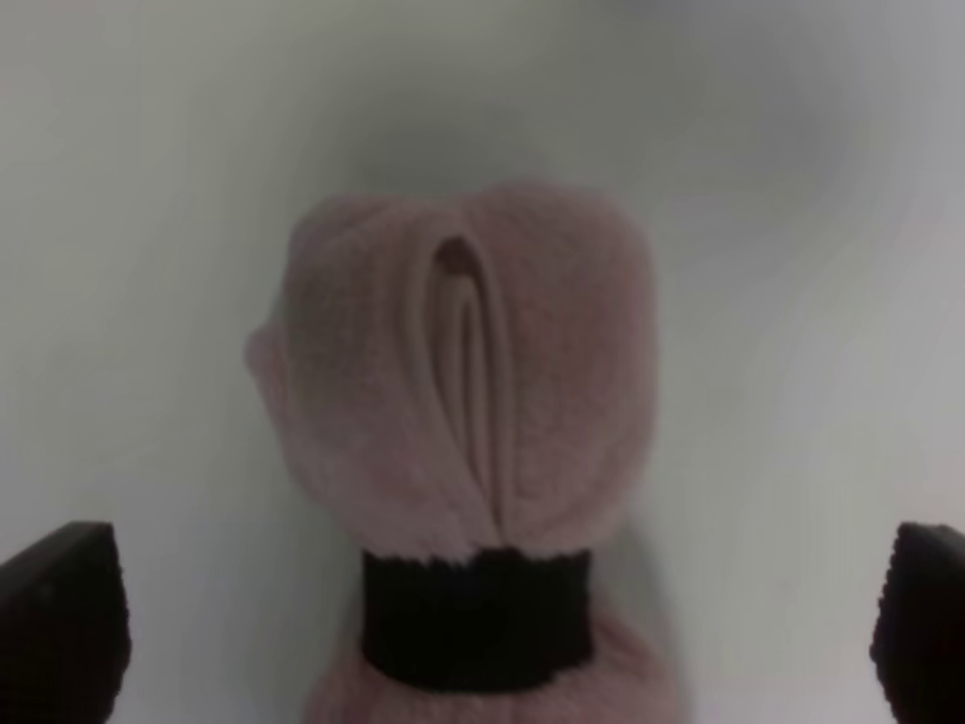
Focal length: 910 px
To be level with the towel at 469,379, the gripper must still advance 8cm.
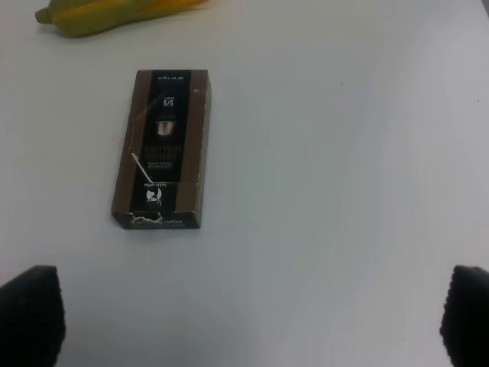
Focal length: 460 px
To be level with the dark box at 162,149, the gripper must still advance 28cm.
